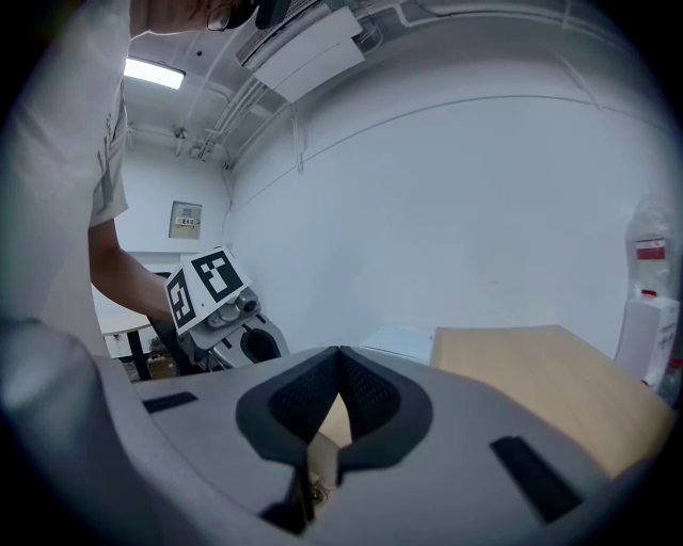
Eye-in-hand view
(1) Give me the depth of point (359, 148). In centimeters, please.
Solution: 101.6cm.
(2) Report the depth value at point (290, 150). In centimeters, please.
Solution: 143.1cm.
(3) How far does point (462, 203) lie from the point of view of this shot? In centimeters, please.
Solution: 69.6cm.
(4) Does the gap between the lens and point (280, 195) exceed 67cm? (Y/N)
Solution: Y.
